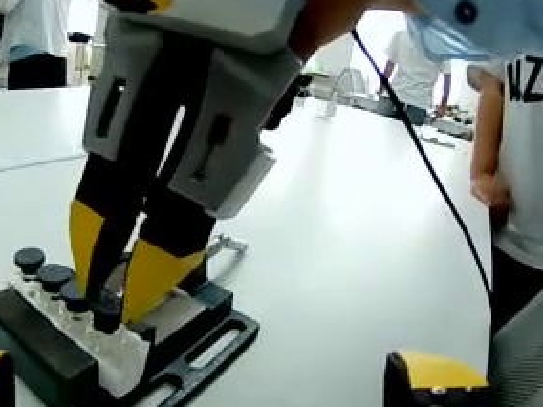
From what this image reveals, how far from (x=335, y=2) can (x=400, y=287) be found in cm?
30.5

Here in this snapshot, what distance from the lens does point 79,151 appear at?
57.2cm

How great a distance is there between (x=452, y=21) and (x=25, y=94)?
107.5 centimetres

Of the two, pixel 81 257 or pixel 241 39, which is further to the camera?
pixel 81 257

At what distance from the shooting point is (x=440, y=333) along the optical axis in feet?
1.060

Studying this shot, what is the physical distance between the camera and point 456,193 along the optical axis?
77.3 centimetres

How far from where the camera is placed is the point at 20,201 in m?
0.379

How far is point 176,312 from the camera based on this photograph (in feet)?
0.816

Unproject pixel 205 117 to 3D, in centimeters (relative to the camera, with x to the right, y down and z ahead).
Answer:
(-2.4, -3.1, 14.3)

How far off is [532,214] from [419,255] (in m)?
0.423

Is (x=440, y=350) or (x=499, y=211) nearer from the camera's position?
(x=440, y=350)

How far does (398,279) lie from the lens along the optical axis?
0.403m

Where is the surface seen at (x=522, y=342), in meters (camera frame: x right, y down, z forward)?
(0.224, 0.123, 0.288)

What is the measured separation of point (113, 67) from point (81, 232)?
73 millimetres

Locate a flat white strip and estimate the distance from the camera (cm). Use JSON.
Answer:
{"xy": [4, 165], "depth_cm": 45.6}

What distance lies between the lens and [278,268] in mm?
381

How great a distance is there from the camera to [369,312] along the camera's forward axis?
33.8 cm

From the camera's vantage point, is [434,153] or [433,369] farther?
[434,153]
